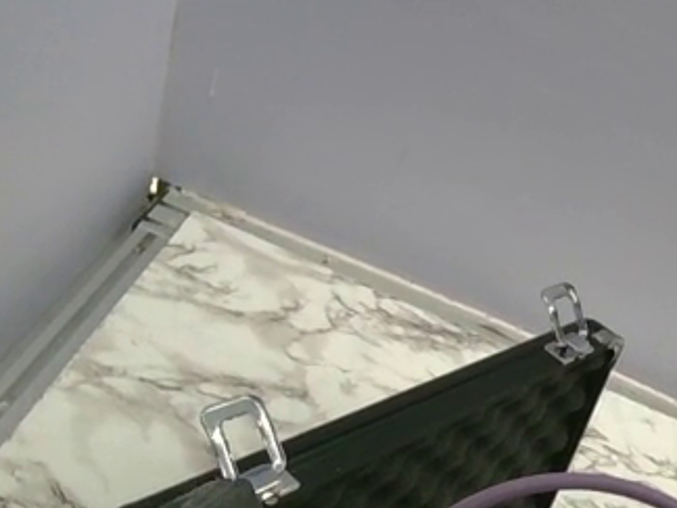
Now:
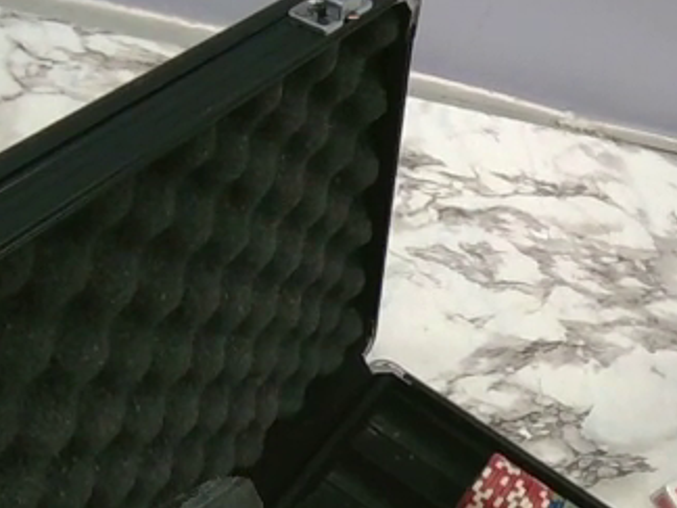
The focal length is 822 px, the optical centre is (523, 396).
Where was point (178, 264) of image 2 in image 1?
[438, 476]
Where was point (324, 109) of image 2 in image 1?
[545, 400]
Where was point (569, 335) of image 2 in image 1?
out of view
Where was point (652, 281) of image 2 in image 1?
out of view
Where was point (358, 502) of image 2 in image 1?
out of view
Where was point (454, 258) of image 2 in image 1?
out of view
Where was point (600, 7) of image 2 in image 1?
out of view
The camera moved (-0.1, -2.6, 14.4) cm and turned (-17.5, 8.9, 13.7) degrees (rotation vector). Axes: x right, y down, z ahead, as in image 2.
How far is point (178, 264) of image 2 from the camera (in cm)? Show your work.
In image 1: (438, 476)
Lens distortion: small
Corrected for the turn = (438, 476) rotated by (17.5, -8.9, -13.7) degrees = (296, 258)
Parallax in x = 296 - 178 = 118 px
Pixels from centre = 296 - 523 = -227 px
Depth = (focal length * move right - pixels from centre * move ahead) / parallax = (822 * (-0.1) - (-227) * 14.4) / 118 = (-82.2 - (-3268.8)) / 118 = 3186.6 / 118 = 27.0 cm
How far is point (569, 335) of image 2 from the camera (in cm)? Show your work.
In image 1: out of view, so can't triangulate
Estimated depth: about 57.5 cm
